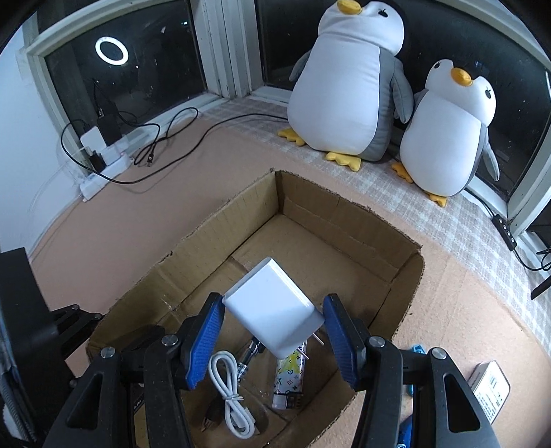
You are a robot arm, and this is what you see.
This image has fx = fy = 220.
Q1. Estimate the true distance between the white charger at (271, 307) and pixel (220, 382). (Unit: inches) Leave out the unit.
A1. 3.5

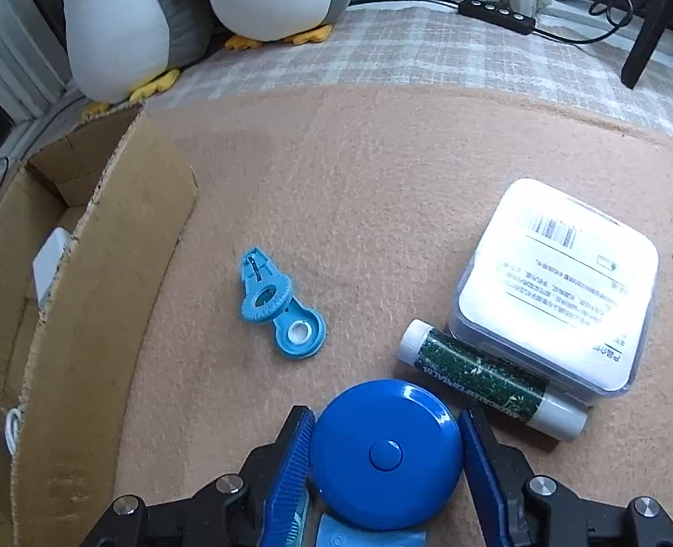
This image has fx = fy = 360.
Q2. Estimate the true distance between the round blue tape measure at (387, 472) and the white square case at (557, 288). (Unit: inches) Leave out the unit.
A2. 3.2

